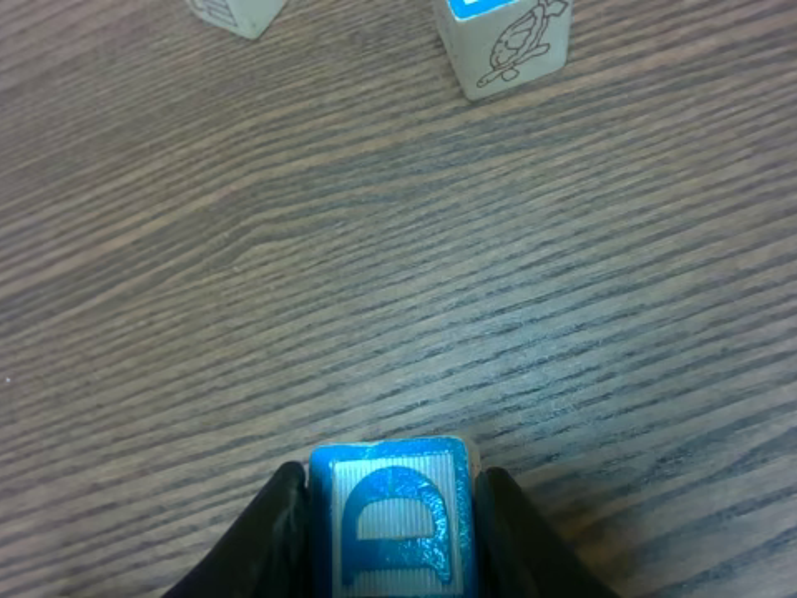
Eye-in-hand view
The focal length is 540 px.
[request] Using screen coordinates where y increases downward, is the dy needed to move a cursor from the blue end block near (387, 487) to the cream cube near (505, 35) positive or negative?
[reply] negative
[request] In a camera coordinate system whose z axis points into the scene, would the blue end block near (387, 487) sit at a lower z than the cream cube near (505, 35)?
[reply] yes
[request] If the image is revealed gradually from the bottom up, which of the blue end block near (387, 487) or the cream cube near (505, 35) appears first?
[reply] the blue end block
